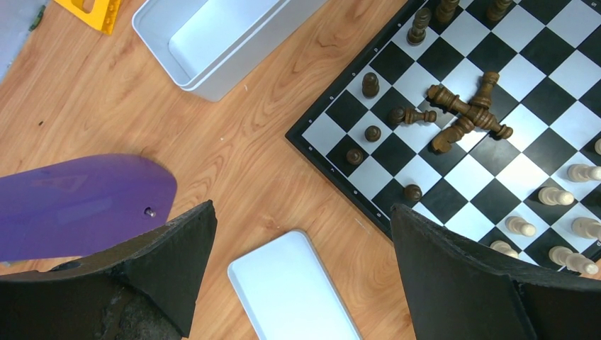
Which sits in front relative to the camera, point (511, 32) or point (176, 21)? point (511, 32)
What's the camera depth reading for point (201, 118)? 35.8 cm
Determine whether point (93, 52) is positioned at a distance of less than 90 cm from the camera. Write 1 for yes and 0 for no. 1
Is point (112, 79) nearer to the point the photo was taken from than point (345, 313)? Write 1 for yes and 0 for no. 0
